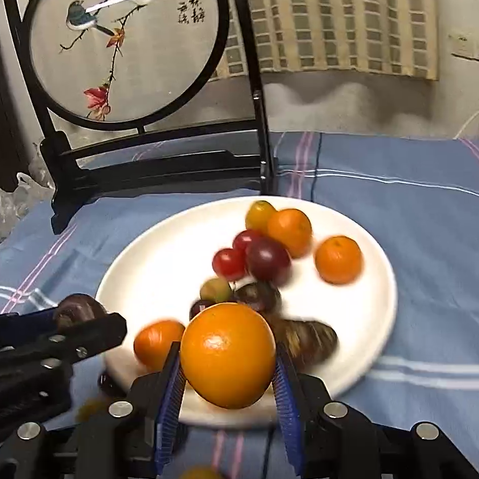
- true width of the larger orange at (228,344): 3 centimeters
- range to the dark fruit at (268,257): 26 centimeters
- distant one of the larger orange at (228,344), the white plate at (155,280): The white plate
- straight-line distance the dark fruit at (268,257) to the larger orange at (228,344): 17 centimeters
